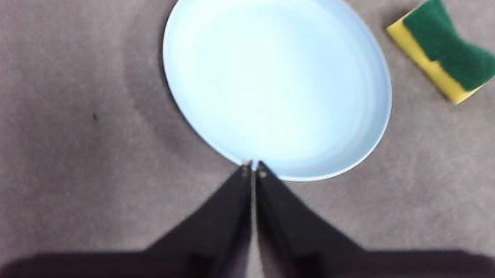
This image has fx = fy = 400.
Q1. distance left right from fingers to the sponge near [456, 64]? Answer in a sentence.
A1. That's 0.205 m right.

Q2. Quick one: fingertip distance to the plate near [277, 73]? Answer in a sentence.
A2. It measures 0.221 m.

Q3. Compute the depth of the sponge near [456, 64] in camera coordinates. Tell me briefly.
A3. 0.405 m or so.

